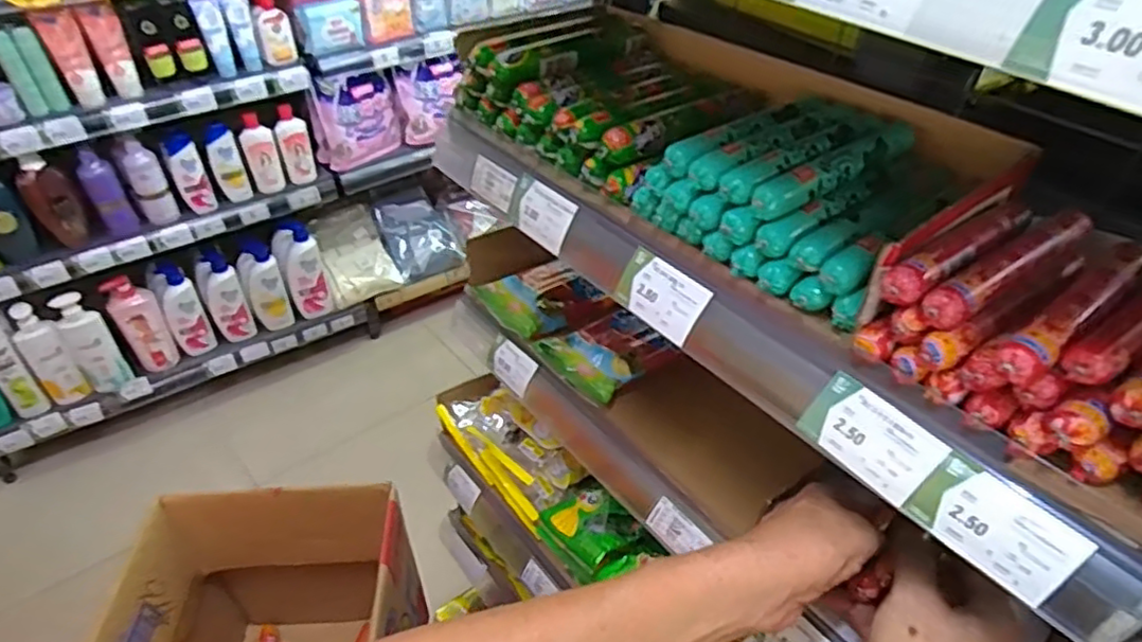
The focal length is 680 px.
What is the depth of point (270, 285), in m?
1.564
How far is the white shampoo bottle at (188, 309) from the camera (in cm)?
144.7
